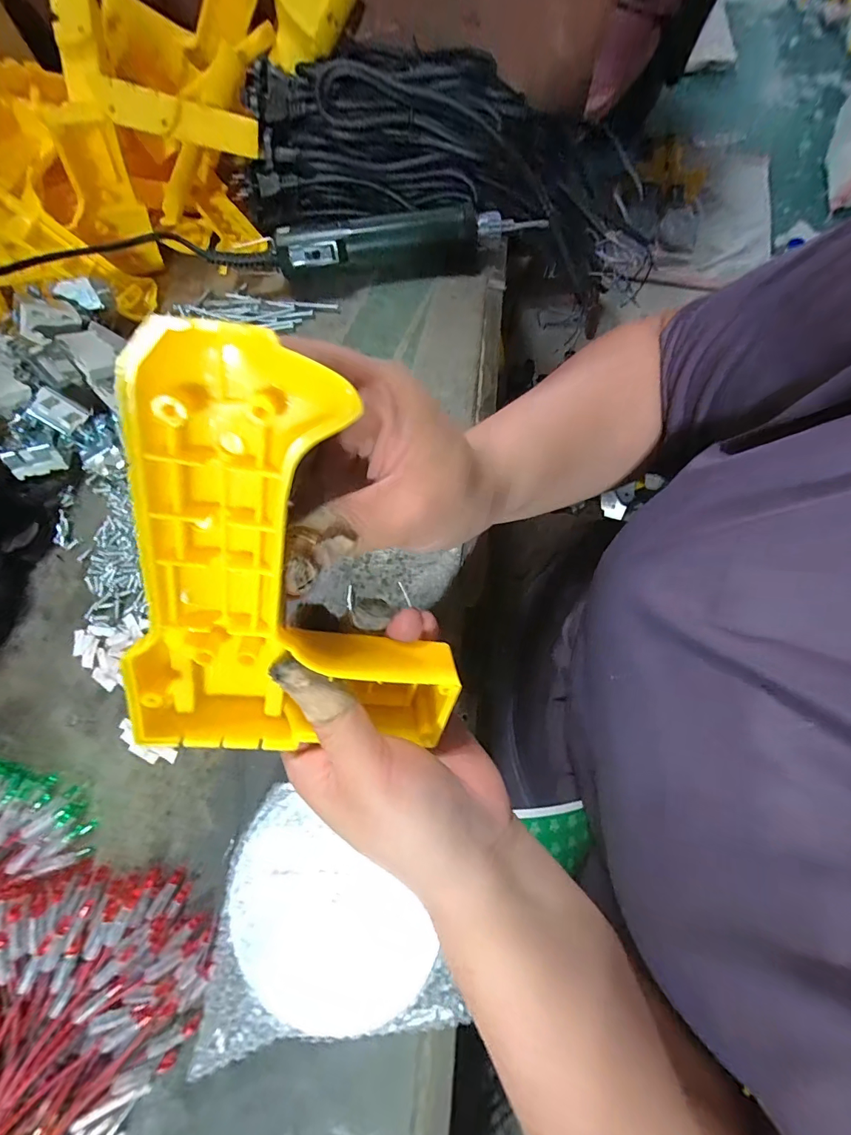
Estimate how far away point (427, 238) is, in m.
0.37
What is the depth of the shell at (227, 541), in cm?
14.2
